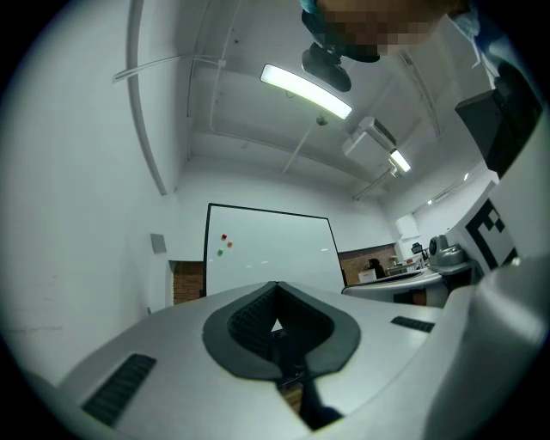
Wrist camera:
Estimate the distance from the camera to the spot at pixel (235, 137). Around 170 centimetres.
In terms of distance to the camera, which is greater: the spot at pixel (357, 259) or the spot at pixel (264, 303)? The spot at pixel (357, 259).
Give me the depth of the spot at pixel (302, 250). Around 104 centimetres.
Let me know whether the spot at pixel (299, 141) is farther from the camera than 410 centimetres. No.
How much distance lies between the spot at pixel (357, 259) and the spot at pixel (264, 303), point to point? Around 299 centimetres.
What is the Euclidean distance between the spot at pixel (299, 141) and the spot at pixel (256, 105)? Around 95 centimetres.
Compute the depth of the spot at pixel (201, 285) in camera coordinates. Around 127 centimetres.
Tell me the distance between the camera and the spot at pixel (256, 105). Around 149 centimetres.
